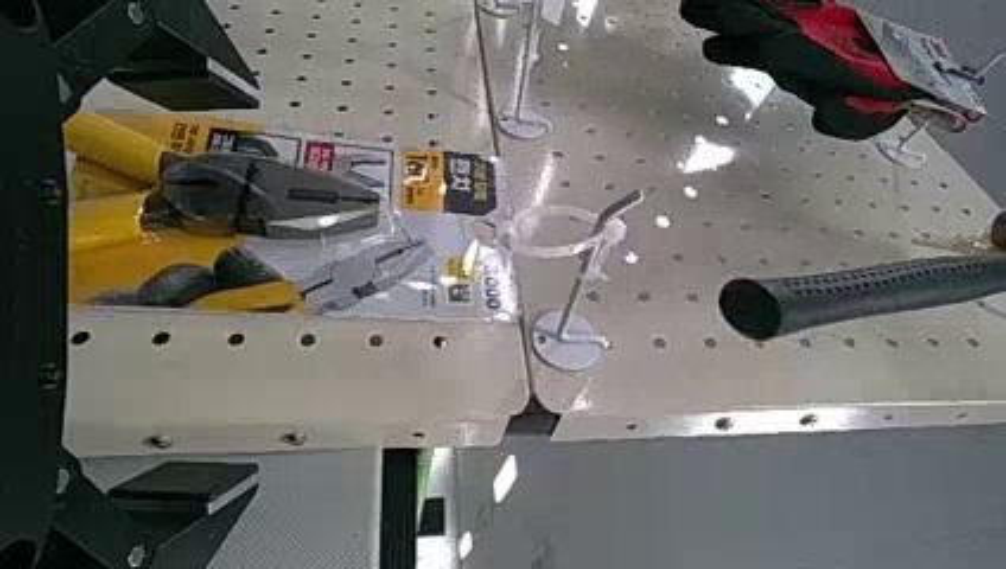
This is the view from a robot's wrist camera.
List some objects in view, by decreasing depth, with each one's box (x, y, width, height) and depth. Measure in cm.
1. metal display hook: [876, 102, 94, 66]; 42.3 cm
2. metal display hook: [498, 0, 55, 140]; 35.1 cm
3. red black work glove: [681, 0, 244, 140]; 29.0 cm
4. metal display hook: [510, 190, 135, 182]; 24.6 cm
5. black tool handle: [719, 254, 287, 87]; 15.1 cm

